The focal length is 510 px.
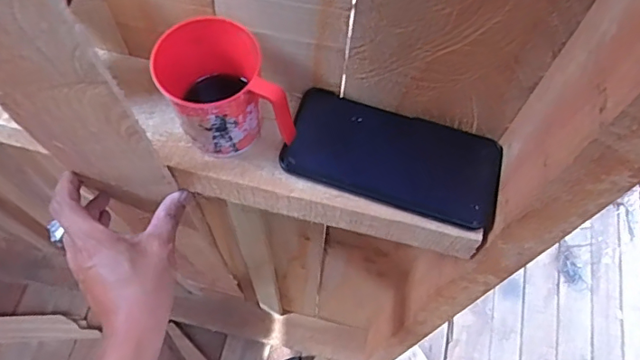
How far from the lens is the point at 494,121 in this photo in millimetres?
395

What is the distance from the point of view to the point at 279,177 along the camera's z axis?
15.42 inches

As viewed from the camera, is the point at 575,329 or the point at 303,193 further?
the point at 575,329

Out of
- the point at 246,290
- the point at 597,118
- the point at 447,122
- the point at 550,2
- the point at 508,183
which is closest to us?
the point at 597,118

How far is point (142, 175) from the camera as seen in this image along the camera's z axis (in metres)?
0.397

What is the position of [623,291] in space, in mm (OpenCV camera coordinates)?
(825, 304, 1380)

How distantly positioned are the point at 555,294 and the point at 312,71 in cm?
122.8

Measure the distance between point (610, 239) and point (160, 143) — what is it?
1.425 m

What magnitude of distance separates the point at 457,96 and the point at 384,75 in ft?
0.187

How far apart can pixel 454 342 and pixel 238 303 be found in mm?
559

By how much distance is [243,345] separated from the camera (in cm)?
129.8

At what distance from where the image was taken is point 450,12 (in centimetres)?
31.1

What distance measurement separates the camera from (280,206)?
0.411 meters

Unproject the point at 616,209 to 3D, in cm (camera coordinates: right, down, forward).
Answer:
(86.5, 8.6, 148.2)

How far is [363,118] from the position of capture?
40.5 centimetres

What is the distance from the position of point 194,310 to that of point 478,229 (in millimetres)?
1045

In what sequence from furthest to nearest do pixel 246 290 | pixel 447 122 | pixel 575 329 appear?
pixel 575 329 → pixel 246 290 → pixel 447 122

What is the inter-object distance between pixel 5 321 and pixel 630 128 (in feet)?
4.920

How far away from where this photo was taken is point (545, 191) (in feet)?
0.974

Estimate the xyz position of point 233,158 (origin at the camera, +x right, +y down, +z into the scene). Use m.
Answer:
(-0.068, -0.017, 0.399)

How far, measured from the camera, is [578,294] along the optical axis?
4.475 feet

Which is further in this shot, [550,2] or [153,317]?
[153,317]

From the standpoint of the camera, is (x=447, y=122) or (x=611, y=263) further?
(x=611, y=263)
